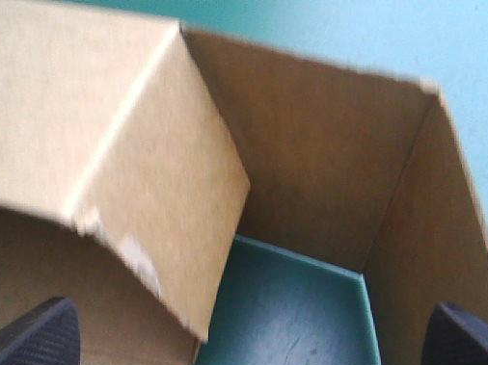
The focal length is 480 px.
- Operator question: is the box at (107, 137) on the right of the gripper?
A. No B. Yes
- A.
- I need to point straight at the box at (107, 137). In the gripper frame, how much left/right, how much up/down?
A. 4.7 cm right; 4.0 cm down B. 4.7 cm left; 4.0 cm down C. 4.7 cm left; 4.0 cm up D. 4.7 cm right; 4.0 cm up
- C.
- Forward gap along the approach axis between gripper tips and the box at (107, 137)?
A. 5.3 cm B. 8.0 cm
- A.
